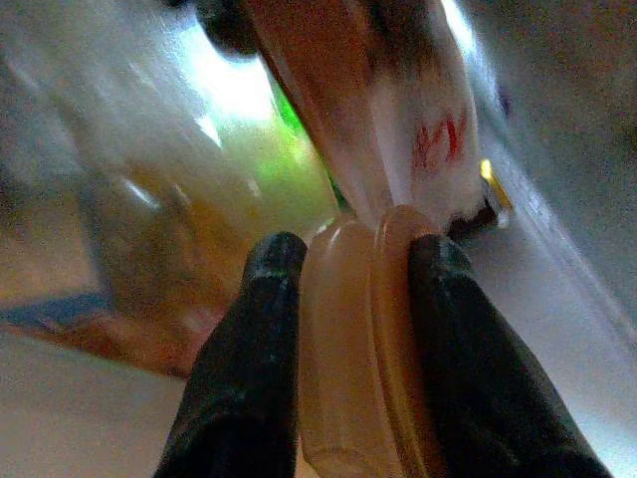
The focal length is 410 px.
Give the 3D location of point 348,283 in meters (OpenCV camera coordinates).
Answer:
(0.006, 0.009, 0.087)

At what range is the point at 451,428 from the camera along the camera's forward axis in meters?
0.062

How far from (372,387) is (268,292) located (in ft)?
0.085

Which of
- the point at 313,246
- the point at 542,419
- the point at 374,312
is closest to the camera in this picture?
the point at 542,419

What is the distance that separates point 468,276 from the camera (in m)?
0.079

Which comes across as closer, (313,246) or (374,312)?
(374,312)

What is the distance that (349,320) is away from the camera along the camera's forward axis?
81 millimetres

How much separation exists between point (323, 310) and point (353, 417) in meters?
0.021

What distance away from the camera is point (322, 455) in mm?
73

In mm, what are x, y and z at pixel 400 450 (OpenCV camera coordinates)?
(13, 34, 65)

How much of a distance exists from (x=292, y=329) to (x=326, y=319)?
0.040 feet

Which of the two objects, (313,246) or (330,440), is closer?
(330,440)

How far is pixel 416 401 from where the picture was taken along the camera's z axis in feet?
0.225

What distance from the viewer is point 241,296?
0.078 m

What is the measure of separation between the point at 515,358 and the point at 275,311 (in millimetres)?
40

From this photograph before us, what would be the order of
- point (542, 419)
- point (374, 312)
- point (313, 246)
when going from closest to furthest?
point (542, 419)
point (374, 312)
point (313, 246)

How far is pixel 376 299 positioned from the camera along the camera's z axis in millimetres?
80

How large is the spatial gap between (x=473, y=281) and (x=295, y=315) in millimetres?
35

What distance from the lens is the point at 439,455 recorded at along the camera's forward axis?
64 mm

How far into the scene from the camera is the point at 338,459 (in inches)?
2.80

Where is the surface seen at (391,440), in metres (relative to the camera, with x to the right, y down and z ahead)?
(0.012, 0.034, 0.068)

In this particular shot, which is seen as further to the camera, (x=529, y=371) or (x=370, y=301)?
(x=370, y=301)
